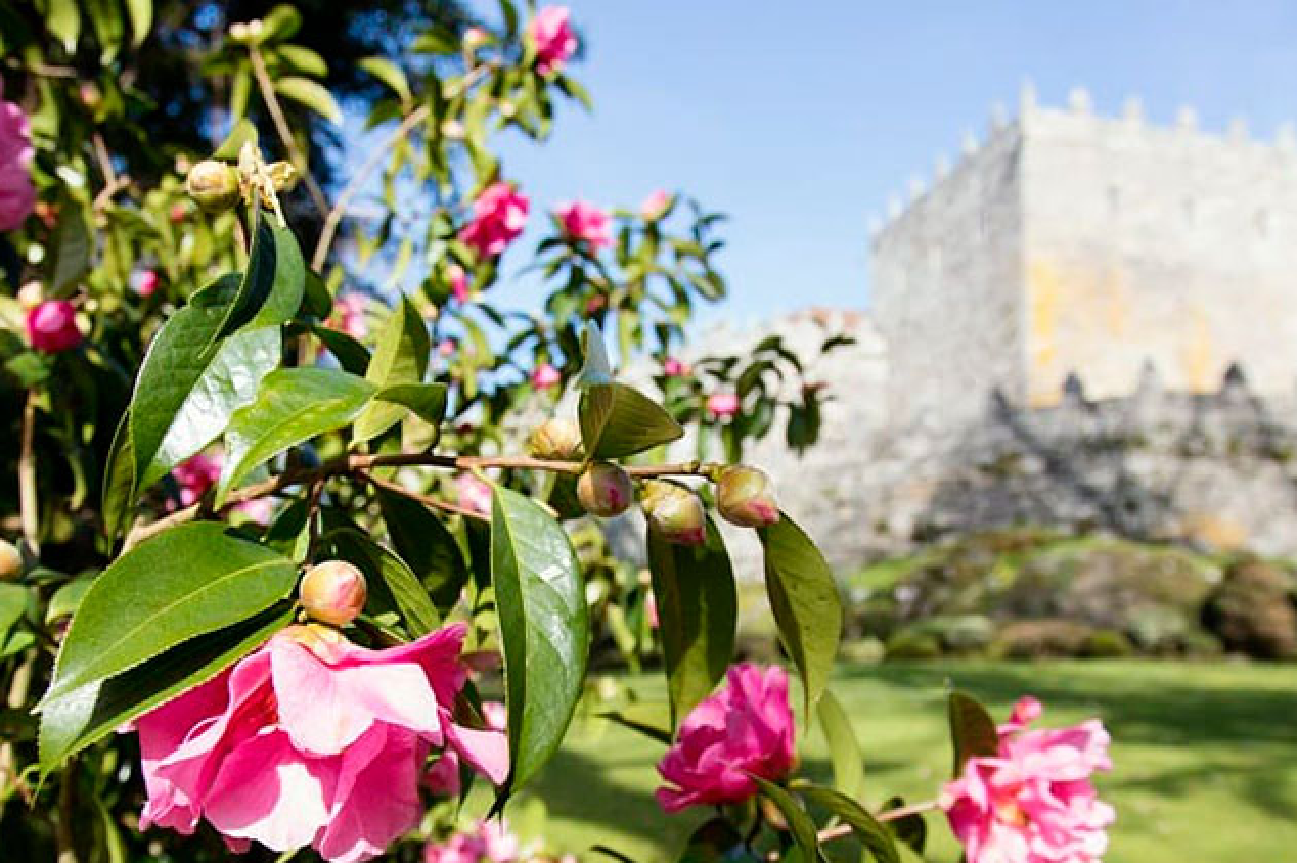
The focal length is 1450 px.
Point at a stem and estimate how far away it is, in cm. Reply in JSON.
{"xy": [406, 461], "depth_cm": 41.8}
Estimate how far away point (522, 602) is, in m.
0.39
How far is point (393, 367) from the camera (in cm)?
43.5
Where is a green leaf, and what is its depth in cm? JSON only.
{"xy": [537, 628], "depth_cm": 38.8}
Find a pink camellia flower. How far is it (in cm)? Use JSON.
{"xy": [314, 743], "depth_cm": 35.3}
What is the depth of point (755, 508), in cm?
41.8
